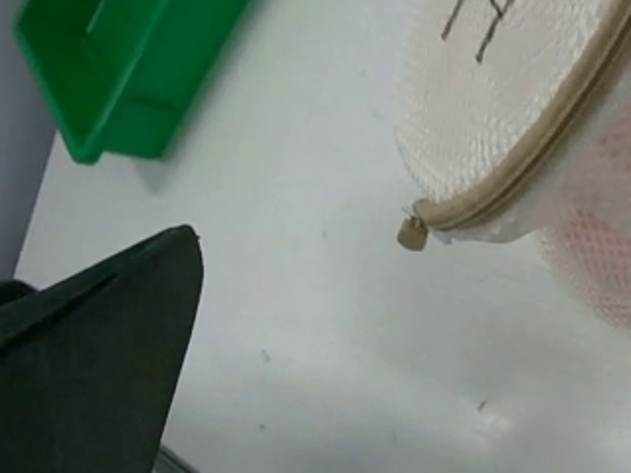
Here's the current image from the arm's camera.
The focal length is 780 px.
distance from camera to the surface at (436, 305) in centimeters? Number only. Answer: 39.7
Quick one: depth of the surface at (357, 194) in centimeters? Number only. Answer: 45.5
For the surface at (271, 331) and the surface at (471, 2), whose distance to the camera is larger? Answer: surface at (271, 331)
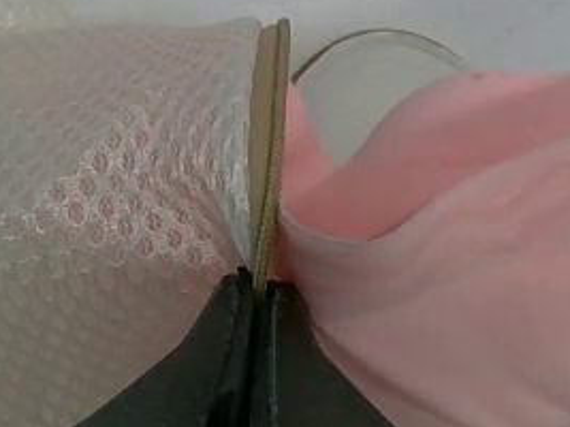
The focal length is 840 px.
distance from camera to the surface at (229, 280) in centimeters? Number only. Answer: 14.1
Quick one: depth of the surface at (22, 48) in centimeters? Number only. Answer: 26.9
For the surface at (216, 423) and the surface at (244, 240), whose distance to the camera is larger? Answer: surface at (244, 240)
